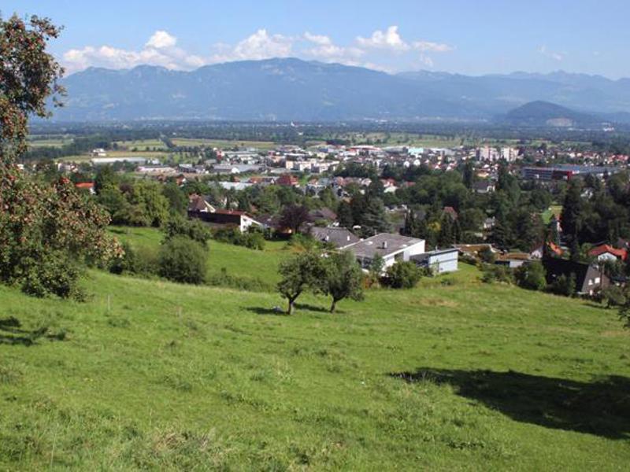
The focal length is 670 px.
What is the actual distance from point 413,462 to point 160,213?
6270cm

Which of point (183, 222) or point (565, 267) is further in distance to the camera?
point (565, 267)

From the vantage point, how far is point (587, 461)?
11.4 meters

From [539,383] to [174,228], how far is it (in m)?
41.3

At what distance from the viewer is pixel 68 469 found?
8.28m

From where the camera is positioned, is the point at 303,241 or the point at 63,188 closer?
the point at 63,188

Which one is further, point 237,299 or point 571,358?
point 237,299

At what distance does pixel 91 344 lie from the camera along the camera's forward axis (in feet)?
52.6

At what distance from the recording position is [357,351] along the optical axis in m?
20.8

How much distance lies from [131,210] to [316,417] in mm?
58188

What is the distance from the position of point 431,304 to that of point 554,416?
30819 millimetres

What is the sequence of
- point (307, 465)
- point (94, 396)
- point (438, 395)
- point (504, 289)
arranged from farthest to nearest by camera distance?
point (504, 289) → point (438, 395) → point (94, 396) → point (307, 465)

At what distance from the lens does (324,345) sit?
824 inches

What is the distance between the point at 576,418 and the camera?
14.4 meters

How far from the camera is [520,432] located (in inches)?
506

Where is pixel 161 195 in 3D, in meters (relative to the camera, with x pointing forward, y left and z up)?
(74.78, 17.10, 4.52)

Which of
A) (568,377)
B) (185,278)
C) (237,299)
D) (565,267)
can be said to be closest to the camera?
(568,377)

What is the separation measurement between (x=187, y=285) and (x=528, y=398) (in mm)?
27251

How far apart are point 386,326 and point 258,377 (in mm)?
15416

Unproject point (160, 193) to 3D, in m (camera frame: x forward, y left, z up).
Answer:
(73.28, 16.93, 4.69)

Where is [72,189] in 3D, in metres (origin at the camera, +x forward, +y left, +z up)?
(13.66, 4.96, 0.94)

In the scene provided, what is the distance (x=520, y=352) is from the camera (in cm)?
2426

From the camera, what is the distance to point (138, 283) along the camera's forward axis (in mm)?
34447
